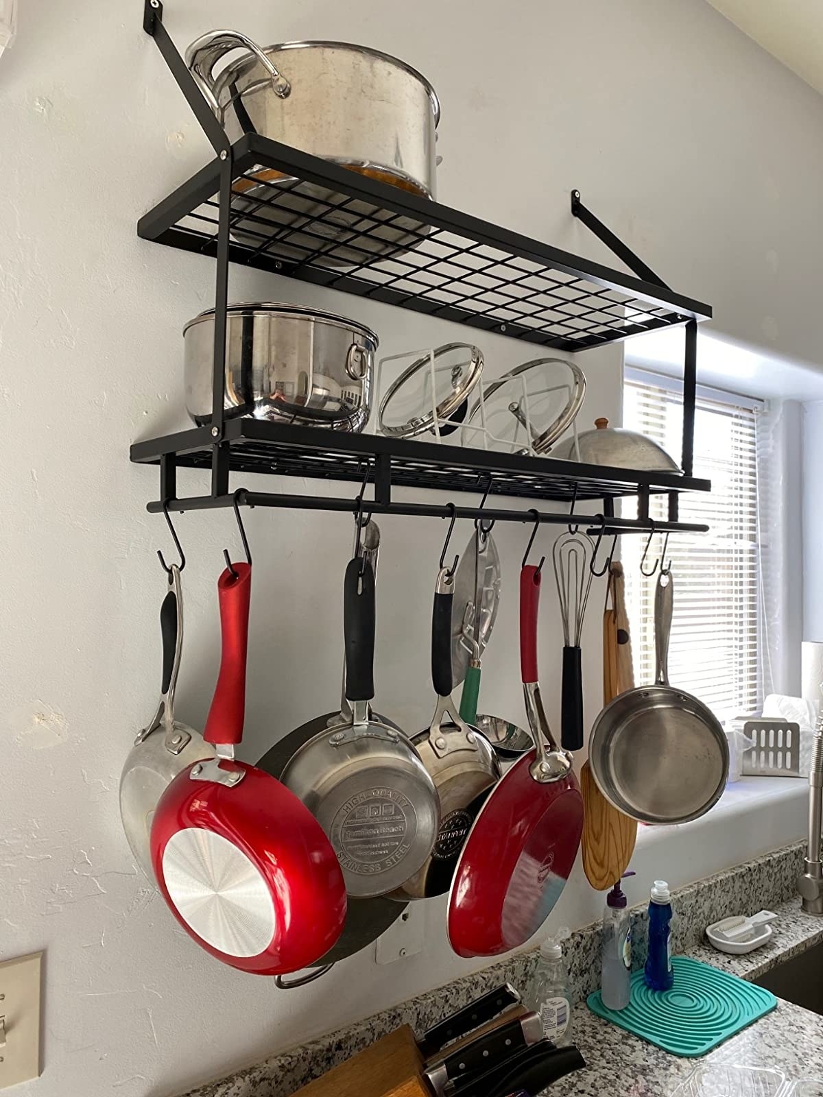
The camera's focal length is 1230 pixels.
Prompt: Give me the range from the camera to the wooden paddle. Give it in m. Return JSON.
Response: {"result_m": 1.79}

Prompt: What's the camera's distance to the spot at pixel (679, 62), in m? Return JSON.
Response: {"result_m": 2.05}

Prompt: What is the depth value of the spot at pixel (33, 120), in m? Return JSON.
Response: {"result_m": 1.30}

Prompt: What's the distance to the stainless steel frying pan @ (159, 740) from the camera position, in m? Return JSON.
Response: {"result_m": 1.34}

Prompt: What's the camera's distance to the red frying pan @ (244, 837), in m? Return JSON.
Response: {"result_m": 1.23}

Prompt: I need to know: is the metal whisk over 1.4 meters from the camera? Return JSON.
Response: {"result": true}

Prompt: Distance of the stainless steel frying pan @ (159, 740) relative to the red frying pan @ (244, 837), in m? Return JSON.
Response: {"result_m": 0.18}

Prompt: For the log: distance between the metal whisk @ (572, 621) and the spot at pixel (679, 62), in m? Return JSON.
Response: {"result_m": 0.96}

